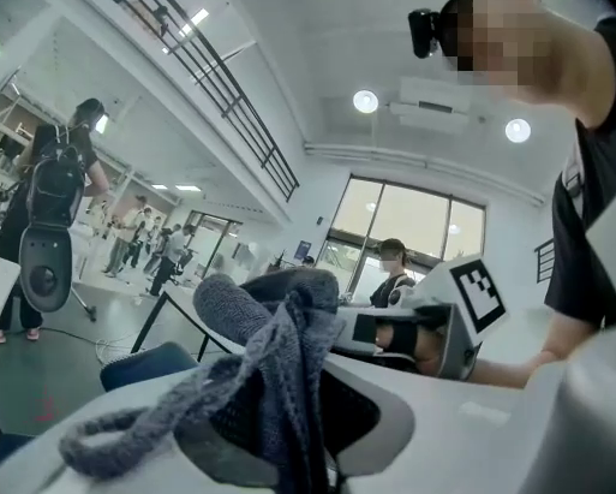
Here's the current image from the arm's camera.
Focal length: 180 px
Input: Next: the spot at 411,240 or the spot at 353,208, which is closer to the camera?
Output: the spot at 411,240
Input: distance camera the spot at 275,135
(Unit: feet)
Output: 12.4 ft
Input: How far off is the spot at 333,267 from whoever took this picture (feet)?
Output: 13.7 ft
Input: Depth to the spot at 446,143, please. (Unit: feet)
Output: 11.1 ft
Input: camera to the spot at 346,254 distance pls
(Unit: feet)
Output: 13.7 ft
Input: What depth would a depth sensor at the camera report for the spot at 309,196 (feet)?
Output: 15.6 ft
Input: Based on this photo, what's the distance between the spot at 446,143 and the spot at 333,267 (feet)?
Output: 13.0 ft
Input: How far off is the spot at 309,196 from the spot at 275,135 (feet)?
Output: 5.7 ft
